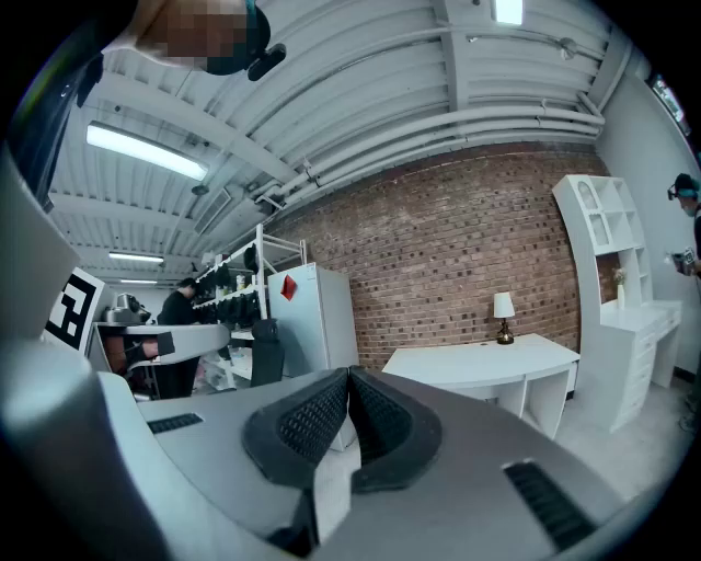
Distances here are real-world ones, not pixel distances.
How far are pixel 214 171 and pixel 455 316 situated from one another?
297.4cm

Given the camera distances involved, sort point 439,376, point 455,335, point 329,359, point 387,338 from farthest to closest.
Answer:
point 387,338 → point 455,335 → point 329,359 → point 439,376

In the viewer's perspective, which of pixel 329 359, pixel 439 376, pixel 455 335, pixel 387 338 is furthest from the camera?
pixel 387 338

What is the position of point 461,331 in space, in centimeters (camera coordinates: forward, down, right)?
(121.6, 42.1, 92.6)

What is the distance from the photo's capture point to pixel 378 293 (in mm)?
1538

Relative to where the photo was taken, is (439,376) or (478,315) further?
(478,315)

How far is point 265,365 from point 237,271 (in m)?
1.21

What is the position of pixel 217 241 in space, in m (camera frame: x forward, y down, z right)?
(2.374, -0.697, -2.342)

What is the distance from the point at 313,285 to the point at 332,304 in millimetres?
233

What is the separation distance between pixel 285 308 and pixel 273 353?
1.130ft

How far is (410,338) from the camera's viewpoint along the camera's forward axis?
1.40 meters

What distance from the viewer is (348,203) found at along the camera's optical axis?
1717mm

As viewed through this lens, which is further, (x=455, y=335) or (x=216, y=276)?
(x=216, y=276)

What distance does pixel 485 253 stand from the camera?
3.797 feet

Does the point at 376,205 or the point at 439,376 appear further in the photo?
the point at 376,205

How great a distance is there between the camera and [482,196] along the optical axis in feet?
3.81

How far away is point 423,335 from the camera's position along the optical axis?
1.35m

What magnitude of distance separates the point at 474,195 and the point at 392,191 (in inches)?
30.82

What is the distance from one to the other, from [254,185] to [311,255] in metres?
1.24

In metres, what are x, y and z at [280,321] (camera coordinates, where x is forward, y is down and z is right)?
(1.220, 0.314, -0.556)

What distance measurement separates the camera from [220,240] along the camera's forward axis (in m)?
2.37

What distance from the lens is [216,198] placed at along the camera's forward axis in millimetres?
1577

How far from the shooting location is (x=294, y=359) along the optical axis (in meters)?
1.15
